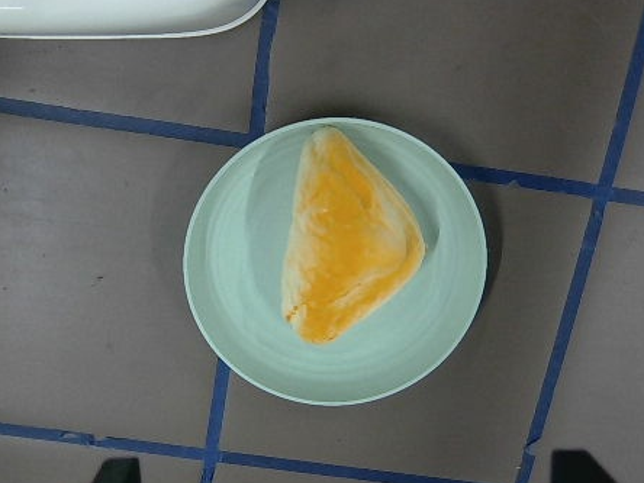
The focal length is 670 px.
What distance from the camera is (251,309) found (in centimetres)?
46.5

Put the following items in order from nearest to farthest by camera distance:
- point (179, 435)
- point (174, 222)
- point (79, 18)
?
point (79, 18), point (174, 222), point (179, 435)

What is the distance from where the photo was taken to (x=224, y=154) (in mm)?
441

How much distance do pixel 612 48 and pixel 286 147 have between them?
0.715 ft

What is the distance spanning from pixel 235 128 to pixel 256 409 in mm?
207

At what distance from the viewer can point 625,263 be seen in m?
0.475

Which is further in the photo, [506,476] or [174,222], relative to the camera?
[506,476]

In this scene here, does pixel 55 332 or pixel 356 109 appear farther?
pixel 55 332

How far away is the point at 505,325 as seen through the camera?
48.5cm

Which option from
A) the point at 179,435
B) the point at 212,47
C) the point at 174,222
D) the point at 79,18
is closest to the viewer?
the point at 79,18

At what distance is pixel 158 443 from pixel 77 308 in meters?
0.120

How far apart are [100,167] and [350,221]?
17.1 centimetres

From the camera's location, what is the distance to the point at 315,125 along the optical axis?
0.416 metres

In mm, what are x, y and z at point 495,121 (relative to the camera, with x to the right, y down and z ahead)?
(113, -79, 442)

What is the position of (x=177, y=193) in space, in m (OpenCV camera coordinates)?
(-0.097, -0.032, 0.447)

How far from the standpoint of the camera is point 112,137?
1.424 ft

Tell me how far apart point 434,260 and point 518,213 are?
6.5 cm

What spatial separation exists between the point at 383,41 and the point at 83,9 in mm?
212

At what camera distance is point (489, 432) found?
50.9 centimetres

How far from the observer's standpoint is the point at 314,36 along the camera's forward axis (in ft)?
1.381

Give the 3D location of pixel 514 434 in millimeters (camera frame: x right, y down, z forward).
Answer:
(143, 144, 511)

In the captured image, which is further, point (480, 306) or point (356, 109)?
point (480, 306)

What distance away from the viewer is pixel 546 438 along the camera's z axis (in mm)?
513
